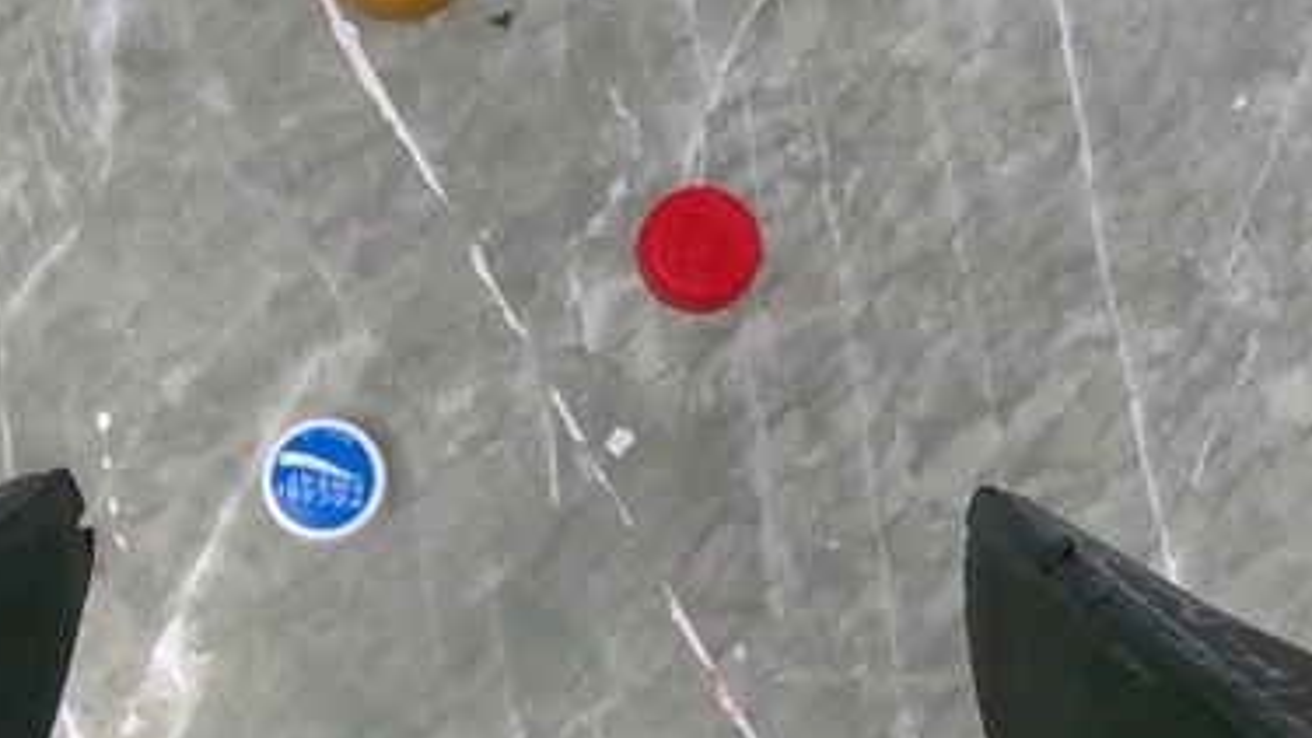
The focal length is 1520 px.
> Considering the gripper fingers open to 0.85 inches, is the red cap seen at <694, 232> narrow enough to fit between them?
no
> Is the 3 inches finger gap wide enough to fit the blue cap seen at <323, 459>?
yes
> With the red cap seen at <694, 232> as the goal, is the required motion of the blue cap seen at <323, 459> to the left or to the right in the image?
right
